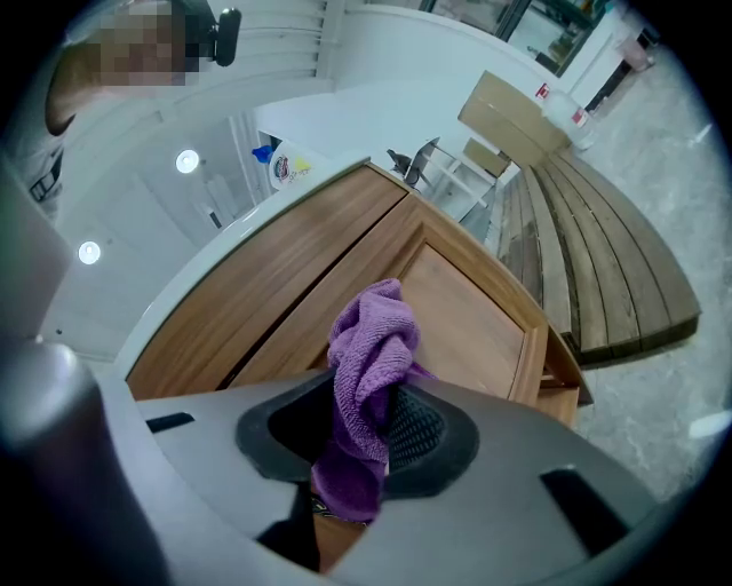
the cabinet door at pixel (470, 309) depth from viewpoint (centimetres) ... 16.5
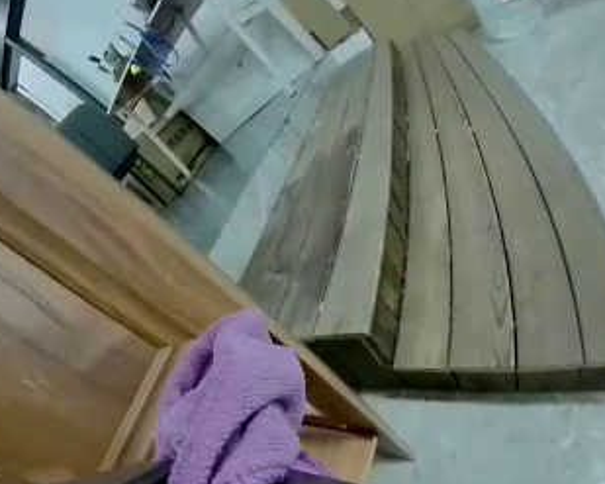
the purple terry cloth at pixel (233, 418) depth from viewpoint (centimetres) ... 7.4
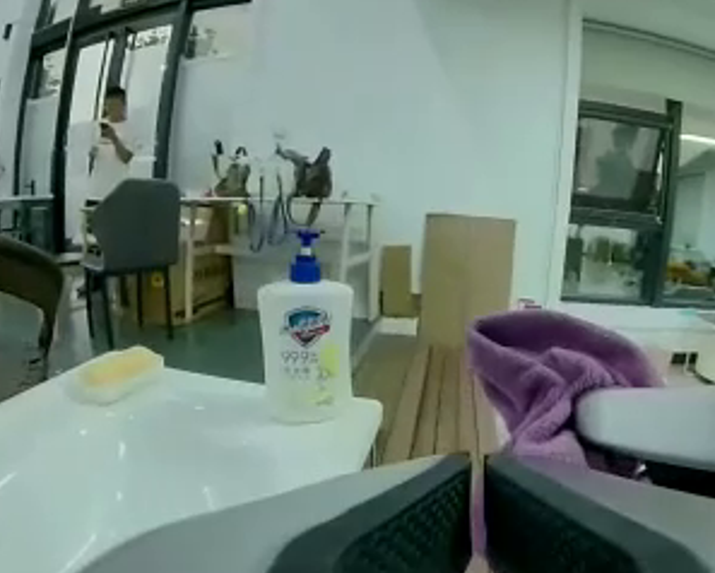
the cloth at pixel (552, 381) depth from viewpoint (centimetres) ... 14.5
